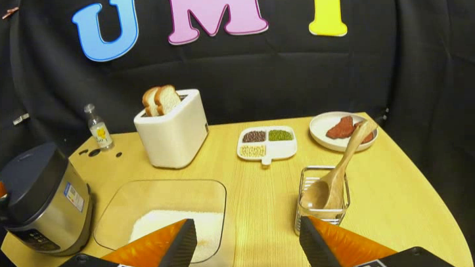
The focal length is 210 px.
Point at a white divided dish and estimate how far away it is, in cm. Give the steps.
Pixel: (262, 149)
Opposite edges: (236, 145), (297, 145)
Size in pixels = 297 − 236 = 61 px
Actual size ≈ 17.3 cm
Distance = focal length × actual size ÷ size in pixels = 210 × 17.3 ÷ 61 = 59.6 cm
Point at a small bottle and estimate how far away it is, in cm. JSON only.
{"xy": [99, 130], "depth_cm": 63.3}
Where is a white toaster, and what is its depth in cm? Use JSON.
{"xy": [175, 132], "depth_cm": 51.7}
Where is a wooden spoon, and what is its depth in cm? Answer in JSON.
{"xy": [324, 194], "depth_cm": 30.6}
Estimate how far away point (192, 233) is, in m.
0.13
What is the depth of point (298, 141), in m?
0.61
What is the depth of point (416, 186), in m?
0.35
